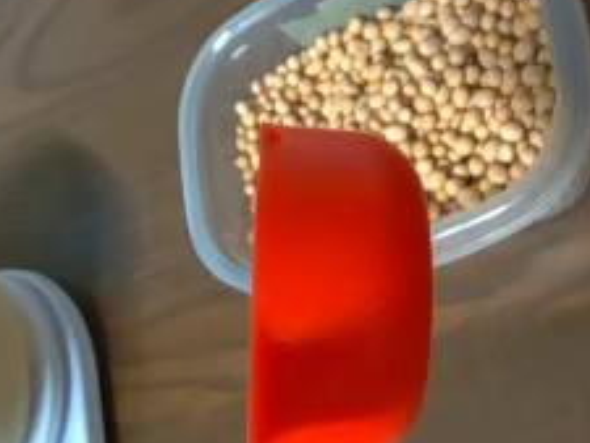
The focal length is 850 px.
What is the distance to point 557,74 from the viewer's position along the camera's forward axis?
0.879ft

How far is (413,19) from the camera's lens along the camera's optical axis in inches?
12.65

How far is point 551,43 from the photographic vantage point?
0.891ft

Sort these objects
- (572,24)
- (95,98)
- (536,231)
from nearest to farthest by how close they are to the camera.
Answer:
(572,24) < (536,231) < (95,98)

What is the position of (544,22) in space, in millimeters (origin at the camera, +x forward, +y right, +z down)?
(275, 77, -61)

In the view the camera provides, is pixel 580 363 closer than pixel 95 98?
Yes

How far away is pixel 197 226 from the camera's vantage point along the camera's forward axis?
34.0 centimetres

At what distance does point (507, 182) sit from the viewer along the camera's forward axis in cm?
28.6

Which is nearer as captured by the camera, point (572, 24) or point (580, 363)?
point (572, 24)

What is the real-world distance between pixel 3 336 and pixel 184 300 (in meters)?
0.093

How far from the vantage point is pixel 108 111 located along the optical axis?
0.499 meters

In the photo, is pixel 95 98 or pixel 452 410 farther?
pixel 95 98

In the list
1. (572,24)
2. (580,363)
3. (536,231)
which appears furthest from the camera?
(536,231)

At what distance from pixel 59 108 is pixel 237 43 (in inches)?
8.64

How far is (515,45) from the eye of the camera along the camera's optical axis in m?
0.295

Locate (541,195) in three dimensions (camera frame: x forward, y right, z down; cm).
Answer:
(26.2, 7.4, -0.7)

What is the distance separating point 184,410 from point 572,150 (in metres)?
0.242

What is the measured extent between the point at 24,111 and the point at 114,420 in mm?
218

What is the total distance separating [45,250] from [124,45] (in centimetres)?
13.1

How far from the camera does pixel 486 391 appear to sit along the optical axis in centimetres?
33.1

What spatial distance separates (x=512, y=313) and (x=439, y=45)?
4.14 inches

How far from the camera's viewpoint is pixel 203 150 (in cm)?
35.2

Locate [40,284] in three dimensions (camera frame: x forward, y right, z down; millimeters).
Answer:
(477, -145, 36)
